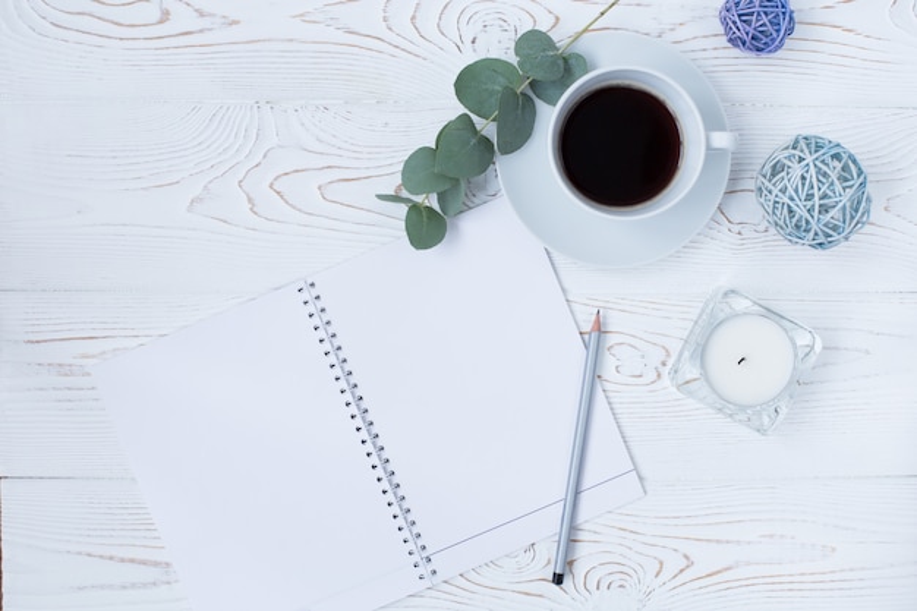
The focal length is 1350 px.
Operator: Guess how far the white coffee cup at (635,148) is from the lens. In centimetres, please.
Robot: 86.8 centimetres from the camera.
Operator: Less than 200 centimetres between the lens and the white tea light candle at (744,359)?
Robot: Yes.
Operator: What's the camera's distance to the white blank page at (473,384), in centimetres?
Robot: That's 92.2 centimetres.
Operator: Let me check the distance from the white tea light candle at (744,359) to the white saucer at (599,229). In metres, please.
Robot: It's about 0.127 metres.
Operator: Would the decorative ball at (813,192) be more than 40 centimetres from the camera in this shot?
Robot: Yes.
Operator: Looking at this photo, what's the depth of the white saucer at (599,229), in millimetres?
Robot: Somewhere near 886 millimetres.
